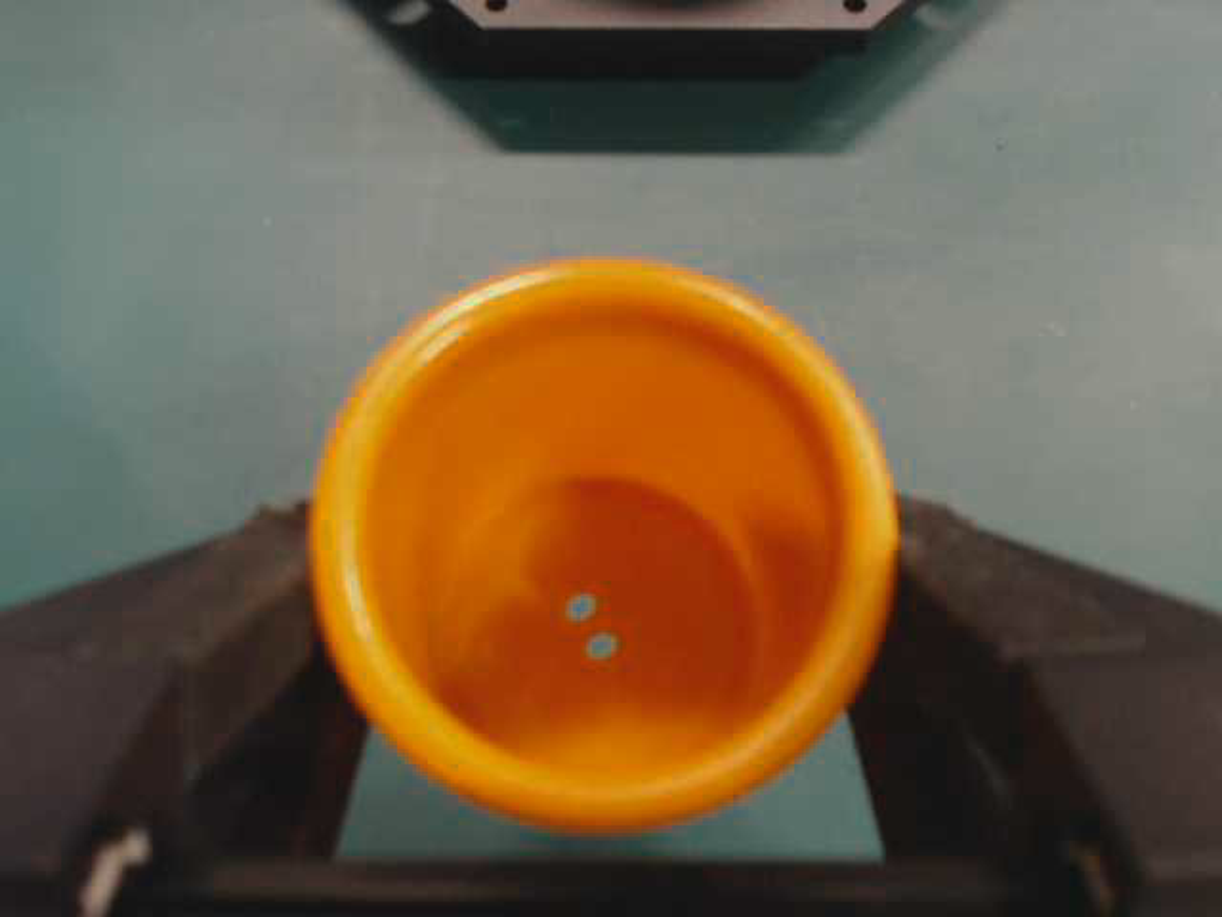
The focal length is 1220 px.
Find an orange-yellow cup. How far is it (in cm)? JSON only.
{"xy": [606, 545], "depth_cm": 15.6}
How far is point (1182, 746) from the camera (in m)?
0.075
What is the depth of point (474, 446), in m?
0.140
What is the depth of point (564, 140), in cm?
25.1
